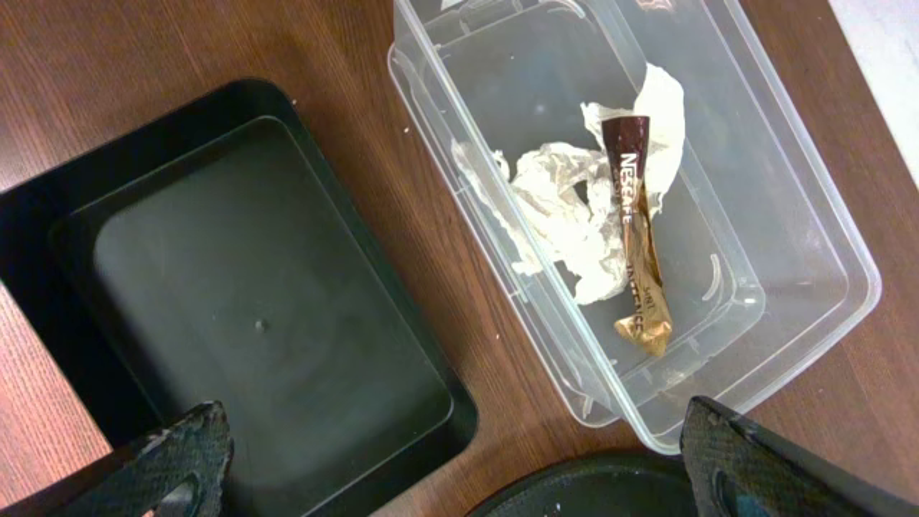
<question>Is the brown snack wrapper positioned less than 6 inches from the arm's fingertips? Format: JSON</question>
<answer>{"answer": false}</answer>
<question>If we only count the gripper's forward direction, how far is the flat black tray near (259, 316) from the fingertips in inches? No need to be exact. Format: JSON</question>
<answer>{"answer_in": 8}</answer>
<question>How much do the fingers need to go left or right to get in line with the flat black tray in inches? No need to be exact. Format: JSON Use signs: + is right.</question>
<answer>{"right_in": -5}</answer>
